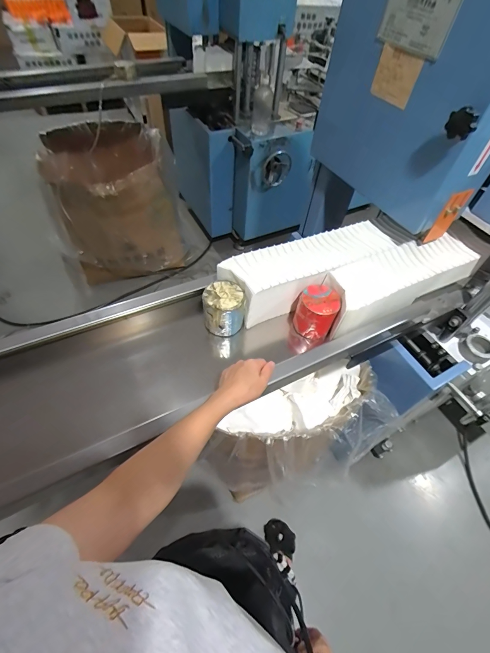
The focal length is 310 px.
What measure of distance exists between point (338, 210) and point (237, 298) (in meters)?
0.583

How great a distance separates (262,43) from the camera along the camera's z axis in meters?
1.451

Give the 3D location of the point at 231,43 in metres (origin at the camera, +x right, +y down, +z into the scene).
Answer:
(-0.070, -1.435, 1.574)

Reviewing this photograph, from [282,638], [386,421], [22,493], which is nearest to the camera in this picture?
[282,638]

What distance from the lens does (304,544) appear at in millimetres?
1217

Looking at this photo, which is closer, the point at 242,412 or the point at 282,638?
the point at 282,638

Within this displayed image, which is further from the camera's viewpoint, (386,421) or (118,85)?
(118,85)

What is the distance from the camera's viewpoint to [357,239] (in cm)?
74.8

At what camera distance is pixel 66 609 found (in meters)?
0.210

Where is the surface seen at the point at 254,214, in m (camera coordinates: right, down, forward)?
(0.057, -0.707, 1.954)

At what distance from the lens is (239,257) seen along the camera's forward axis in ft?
2.226

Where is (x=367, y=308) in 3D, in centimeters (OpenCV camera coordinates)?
(25.0, -3.7, 63.2)

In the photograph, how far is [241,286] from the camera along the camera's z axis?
651 mm

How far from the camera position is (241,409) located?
0.853 meters

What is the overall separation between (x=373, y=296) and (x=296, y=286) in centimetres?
15.9

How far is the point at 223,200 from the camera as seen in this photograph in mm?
1913

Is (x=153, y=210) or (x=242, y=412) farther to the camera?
(x=153, y=210)

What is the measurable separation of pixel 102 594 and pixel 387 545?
1345 mm

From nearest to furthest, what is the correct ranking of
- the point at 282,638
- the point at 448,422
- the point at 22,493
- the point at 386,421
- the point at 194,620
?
the point at 194,620 → the point at 282,638 → the point at 22,493 → the point at 386,421 → the point at 448,422

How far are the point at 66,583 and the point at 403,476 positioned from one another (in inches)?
57.51

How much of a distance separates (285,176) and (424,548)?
6.155 ft

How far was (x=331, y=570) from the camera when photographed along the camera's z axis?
1.175 m

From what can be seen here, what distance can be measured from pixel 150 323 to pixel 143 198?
3.101 ft
